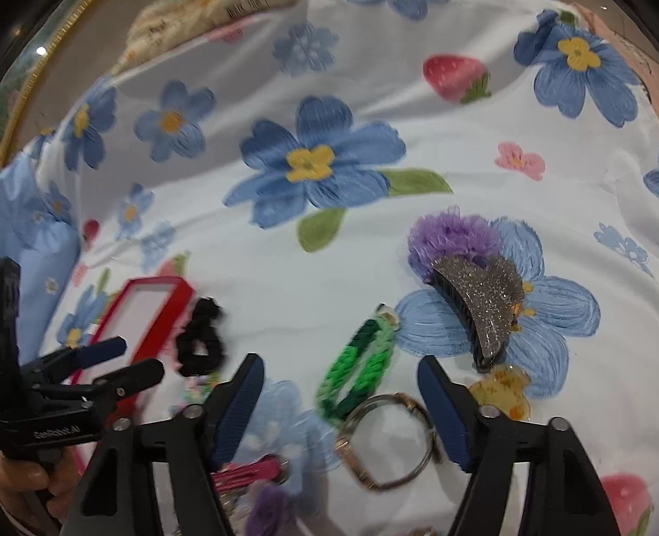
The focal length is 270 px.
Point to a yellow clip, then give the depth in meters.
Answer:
(503, 389), 0.117 meters

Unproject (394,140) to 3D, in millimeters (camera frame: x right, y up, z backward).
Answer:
(95, 193, -363)

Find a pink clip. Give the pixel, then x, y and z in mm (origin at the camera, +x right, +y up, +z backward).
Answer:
(250, 470), at (-54, -133, -136)

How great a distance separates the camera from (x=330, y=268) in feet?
0.838

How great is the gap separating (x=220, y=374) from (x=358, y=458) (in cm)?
13.8

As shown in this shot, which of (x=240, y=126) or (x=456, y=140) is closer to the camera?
(x=456, y=140)

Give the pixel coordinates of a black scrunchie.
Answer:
(200,341)

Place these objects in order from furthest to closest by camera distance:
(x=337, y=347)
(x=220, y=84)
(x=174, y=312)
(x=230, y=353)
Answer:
1. (x=220, y=84)
2. (x=174, y=312)
3. (x=230, y=353)
4. (x=337, y=347)

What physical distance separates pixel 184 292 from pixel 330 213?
19.5cm

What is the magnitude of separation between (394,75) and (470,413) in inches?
18.22

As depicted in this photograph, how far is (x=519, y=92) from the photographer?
11.04 inches

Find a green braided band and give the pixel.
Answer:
[355,367]

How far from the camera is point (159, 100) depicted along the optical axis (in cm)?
36.6

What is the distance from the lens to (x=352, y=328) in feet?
0.670

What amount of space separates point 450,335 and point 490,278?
0.050 m

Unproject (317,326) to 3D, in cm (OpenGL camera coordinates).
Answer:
(-1.0, -4.8, -21.4)

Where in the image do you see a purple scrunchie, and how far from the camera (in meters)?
(451, 236), 0.206 meters

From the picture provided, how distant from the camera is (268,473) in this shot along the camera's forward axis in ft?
0.440

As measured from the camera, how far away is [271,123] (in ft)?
1.339

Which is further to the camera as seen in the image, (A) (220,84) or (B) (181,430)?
(A) (220,84)

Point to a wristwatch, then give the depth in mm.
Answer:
(386,442), 138 mm

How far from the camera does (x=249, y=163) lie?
17.01 inches

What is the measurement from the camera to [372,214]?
0.287m
